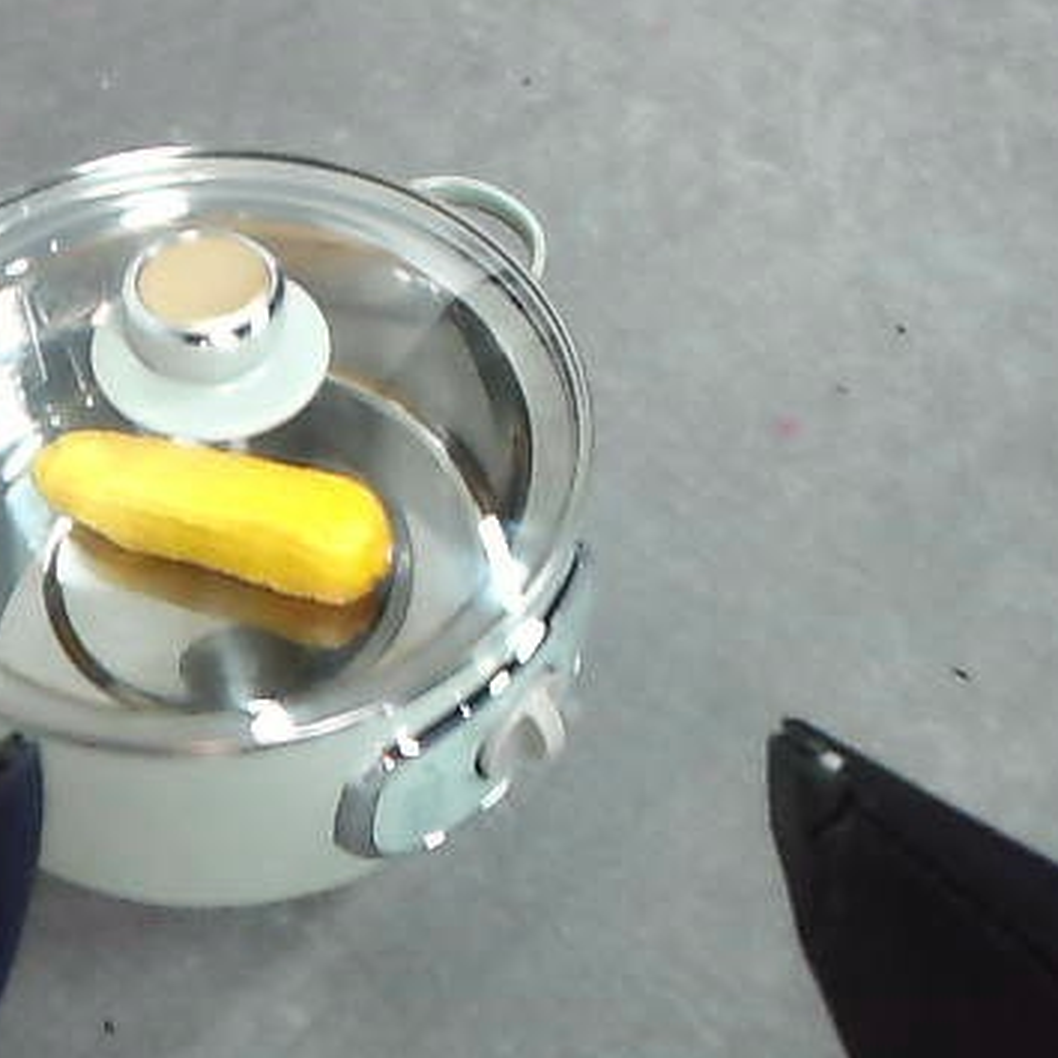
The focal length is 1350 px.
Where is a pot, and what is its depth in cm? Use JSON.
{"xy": [207, 799], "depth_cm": 37.9}
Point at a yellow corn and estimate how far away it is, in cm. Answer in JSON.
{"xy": [219, 518], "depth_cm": 47.4}
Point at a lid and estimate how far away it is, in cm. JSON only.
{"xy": [210, 294], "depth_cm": 38.0}
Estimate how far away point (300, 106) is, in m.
0.716
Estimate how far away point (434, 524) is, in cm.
51.9
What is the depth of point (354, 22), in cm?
75.9
